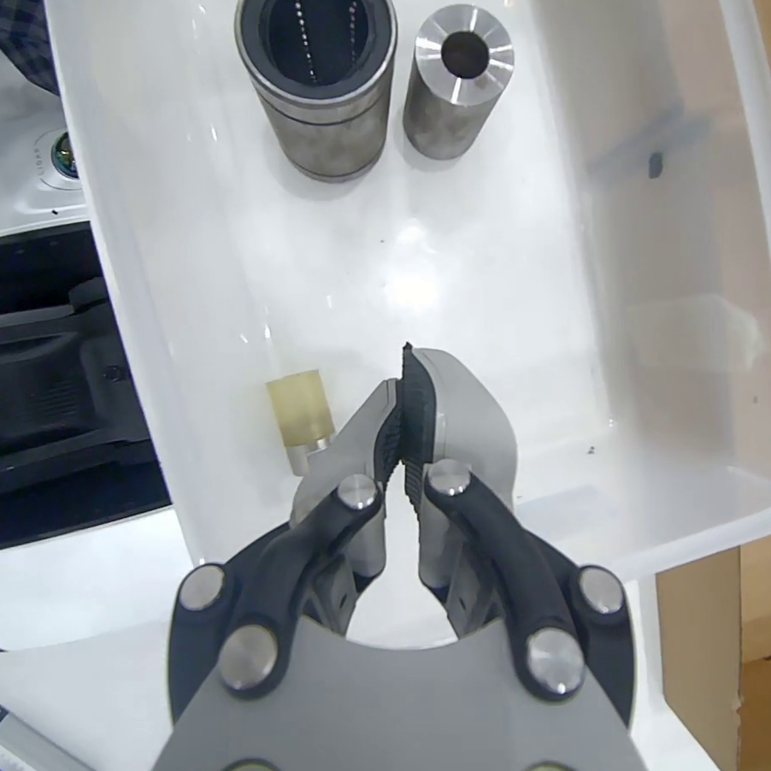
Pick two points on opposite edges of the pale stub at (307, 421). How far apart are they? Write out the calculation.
Real size ≈ 2.6 cm
Endpoints: (278, 430), (331, 415)
Size in the image = sqrt((331 - 278)^2 + (430 - 415)^2) = 55 px
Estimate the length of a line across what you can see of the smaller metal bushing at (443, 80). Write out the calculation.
Real size ≈ 3.6 cm
Endpoints: (410, 74), (504, 91)
Size in the image = sqrt((504 - 410)^2 + (91 - 74)^2) = 96 px
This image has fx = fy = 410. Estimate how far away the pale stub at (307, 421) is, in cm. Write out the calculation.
Depth = focal length * real size / size in the image = 410 * 2.6 / 55 = 19.4 cm
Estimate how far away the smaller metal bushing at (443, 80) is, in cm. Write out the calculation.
Depth = focal length * real size / size in the image = 410 * 3.6 / 96 = 15.4 cm
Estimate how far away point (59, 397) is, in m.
0.477
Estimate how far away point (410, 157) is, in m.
0.201
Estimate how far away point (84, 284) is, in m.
0.494
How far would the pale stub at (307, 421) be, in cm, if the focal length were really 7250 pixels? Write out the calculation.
Depth = focal length * real size / size in the image = 7250 * 2.6 / 55 = 342.7 cm
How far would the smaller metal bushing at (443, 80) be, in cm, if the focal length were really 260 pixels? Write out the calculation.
Depth = focal length * real size / size in the image = 260 * 3.6 / 96 = 9.8 cm
